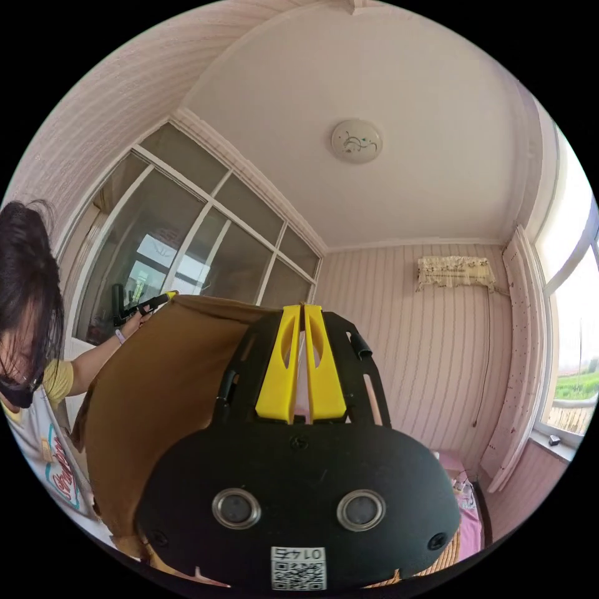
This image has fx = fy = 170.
extra depth of pixel (340, 224) over pixel (193, 284) (m): 0.8
pixel (443, 241)/pixel (410, 398) farther from lens: pixel (443, 241)
camera range to pixel (405, 330) (m): 1.9
pixel (442, 230) camera range (m): 1.7
point-to-point distance pixel (443, 241)–pixel (405, 330) (m): 1.4
